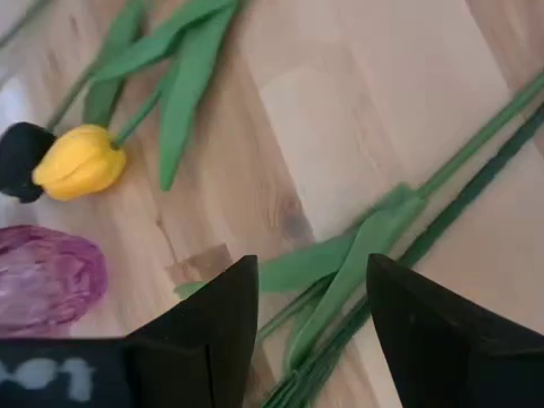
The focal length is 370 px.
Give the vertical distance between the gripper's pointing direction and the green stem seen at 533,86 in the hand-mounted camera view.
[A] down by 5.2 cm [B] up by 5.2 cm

[B]

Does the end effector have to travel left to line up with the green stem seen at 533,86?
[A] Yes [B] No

[B]

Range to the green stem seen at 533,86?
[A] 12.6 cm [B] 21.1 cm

[A]

